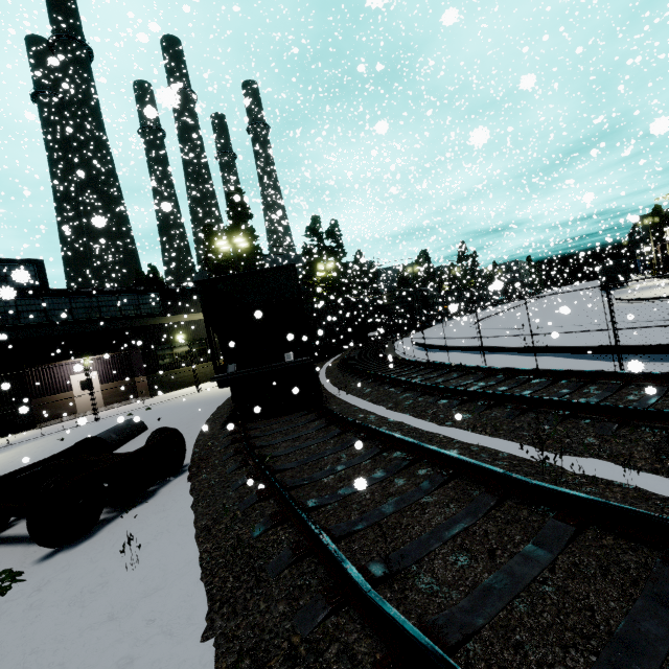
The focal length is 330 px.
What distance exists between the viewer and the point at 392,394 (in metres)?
9.70

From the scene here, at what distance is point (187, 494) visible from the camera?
572 centimetres

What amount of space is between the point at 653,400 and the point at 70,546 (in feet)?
30.3

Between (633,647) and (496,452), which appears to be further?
(496,452)

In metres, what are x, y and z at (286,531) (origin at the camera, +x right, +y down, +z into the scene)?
(-0.55, 2.27, 3.86)

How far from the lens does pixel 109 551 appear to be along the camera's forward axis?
4.43 m

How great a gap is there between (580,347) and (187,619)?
41.6ft

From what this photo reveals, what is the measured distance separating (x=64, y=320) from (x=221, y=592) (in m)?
23.0

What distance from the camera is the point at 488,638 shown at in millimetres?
2219

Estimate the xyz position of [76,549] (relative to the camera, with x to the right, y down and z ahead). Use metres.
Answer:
(-3.56, 2.97, 4.62)

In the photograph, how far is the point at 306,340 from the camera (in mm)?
10211

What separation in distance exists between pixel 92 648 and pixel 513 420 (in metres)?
6.19

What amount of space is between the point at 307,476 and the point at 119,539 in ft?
8.92

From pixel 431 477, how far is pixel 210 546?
2854mm

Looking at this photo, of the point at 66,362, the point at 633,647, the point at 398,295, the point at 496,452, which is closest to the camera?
the point at 633,647

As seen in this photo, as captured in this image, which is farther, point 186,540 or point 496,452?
point 496,452

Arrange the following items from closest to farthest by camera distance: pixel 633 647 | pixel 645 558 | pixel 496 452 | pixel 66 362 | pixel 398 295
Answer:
pixel 633 647
pixel 645 558
pixel 496 452
pixel 66 362
pixel 398 295

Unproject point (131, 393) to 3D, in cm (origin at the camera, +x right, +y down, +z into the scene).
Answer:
(-1463, 425, 2408)

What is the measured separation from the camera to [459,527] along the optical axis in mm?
3350

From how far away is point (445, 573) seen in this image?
2830 mm

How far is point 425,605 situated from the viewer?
2549mm

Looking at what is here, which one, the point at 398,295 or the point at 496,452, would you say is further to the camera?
the point at 398,295

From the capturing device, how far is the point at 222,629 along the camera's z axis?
2803mm
